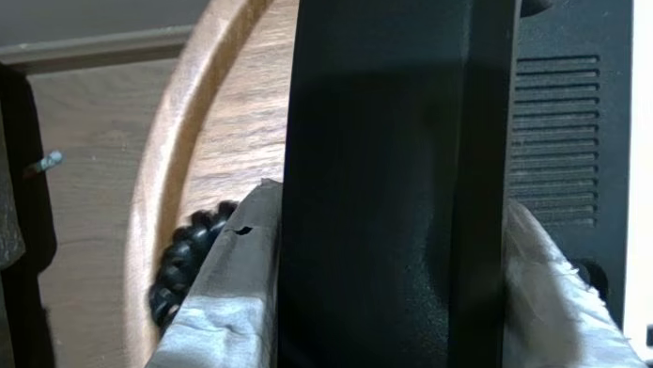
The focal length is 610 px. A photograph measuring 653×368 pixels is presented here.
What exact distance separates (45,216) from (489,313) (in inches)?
32.31

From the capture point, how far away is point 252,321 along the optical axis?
0.097 m

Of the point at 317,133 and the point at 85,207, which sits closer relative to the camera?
the point at 317,133

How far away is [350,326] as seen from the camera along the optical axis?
0.103 m

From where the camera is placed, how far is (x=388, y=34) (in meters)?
0.110

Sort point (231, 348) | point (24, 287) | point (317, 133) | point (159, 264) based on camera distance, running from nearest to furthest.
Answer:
point (231, 348) < point (317, 133) < point (159, 264) < point (24, 287)

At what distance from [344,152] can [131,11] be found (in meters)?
0.646

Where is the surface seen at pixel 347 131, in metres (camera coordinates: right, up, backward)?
(0.004, 0.009, -0.109)

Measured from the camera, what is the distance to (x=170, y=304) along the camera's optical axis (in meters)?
0.212

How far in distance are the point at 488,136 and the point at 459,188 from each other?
1.1 centimetres

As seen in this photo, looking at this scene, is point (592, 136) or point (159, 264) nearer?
point (592, 136)

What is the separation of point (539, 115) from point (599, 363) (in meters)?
0.111

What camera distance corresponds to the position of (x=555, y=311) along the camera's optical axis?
97 mm

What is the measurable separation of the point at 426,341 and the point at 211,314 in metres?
0.036

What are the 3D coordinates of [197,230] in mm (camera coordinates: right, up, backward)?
(-46, -17, -213)

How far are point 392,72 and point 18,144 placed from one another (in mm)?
795

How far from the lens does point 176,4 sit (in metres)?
0.684

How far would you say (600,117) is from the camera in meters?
0.185

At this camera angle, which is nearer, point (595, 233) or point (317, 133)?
point (317, 133)

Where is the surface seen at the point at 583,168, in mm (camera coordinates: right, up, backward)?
(79, 5, -187)

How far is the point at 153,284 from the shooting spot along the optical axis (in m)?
0.215

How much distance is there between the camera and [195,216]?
217mm

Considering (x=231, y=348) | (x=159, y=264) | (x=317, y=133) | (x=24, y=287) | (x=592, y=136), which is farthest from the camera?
(x=24, y=287)
